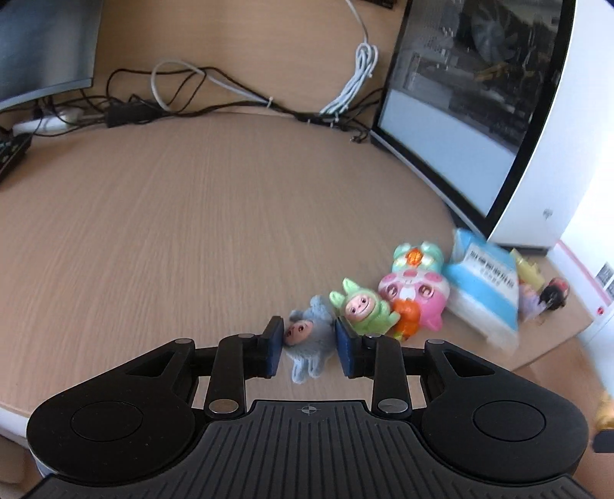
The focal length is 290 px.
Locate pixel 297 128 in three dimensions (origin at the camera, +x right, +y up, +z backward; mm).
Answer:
(-31, 239, -503)

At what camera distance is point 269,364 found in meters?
0.097

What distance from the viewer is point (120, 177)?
0.921ft

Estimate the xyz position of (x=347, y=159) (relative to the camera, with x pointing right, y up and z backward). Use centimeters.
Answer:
(5.2, 15.1, -43.1)

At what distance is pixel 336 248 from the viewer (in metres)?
0.262

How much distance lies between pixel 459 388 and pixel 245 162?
1.173ft

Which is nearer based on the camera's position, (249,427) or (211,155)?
(249,427)

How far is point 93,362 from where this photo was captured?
129 mm

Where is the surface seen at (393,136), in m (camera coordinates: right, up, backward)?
(0.138, 0.207, -0.455)

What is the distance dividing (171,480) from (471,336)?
0.244m

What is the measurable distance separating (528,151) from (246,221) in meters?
0.292

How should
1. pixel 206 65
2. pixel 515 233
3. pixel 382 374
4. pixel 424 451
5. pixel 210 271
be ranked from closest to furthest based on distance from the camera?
pixel 424 451 → pixel 382 374 → pixel 210 271 → pixel 515 233 → pixel 206 65

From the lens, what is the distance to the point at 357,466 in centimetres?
4.2

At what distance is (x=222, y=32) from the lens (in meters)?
0.382

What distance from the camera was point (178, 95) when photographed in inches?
17.06

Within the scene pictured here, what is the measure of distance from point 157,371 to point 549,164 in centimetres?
36.4

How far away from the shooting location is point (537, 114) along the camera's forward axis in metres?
0.191

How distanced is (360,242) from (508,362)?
183mm

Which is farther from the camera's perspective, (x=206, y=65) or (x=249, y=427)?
(x=206, y=65)

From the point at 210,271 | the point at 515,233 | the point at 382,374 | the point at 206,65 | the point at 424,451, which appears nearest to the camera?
the point at 424,451

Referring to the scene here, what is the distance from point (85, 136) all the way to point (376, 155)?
1.750ft

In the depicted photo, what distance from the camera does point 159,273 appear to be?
195mm

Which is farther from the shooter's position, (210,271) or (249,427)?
(210,271)
